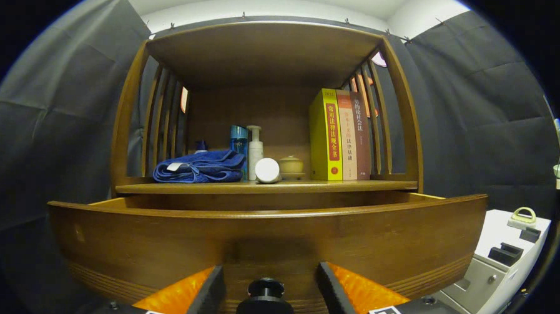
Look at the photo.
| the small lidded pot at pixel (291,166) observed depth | 0.580 metres. |
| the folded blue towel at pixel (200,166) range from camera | 0.375 metres. |
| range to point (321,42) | 0.420 metres. |
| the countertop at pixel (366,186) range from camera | 0.298 metres. |
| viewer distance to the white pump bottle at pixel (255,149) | 0.615 metres. |
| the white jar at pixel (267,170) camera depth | 0.310 metres. |
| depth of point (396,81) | 0.375 metres. |
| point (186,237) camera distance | 0.133 metres. |
